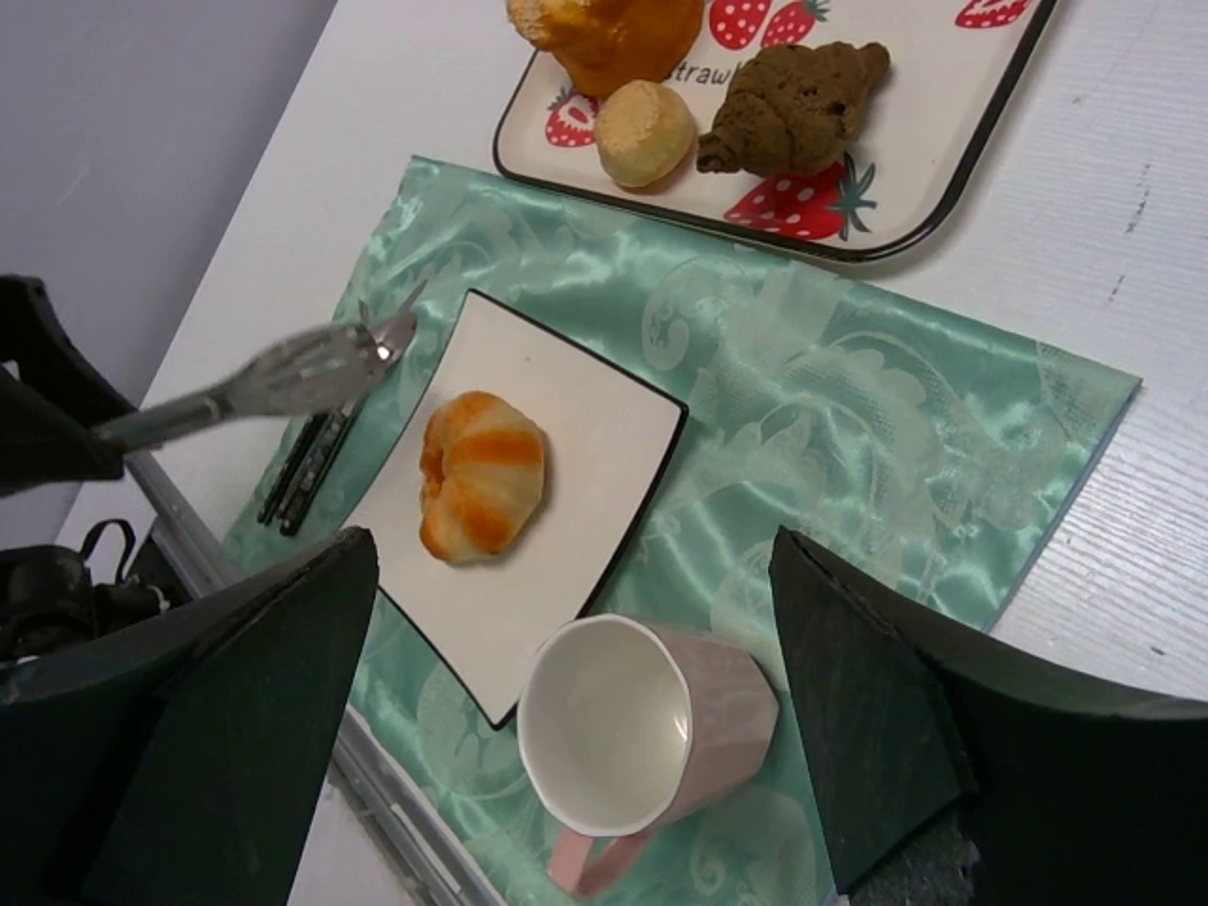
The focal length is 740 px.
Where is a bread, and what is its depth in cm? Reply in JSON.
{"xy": [484, 452], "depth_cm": 43.8}
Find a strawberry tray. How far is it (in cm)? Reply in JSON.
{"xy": [957, 51], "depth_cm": 38.6}
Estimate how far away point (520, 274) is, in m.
0.53
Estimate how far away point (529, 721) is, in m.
0.31
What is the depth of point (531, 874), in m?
0.41
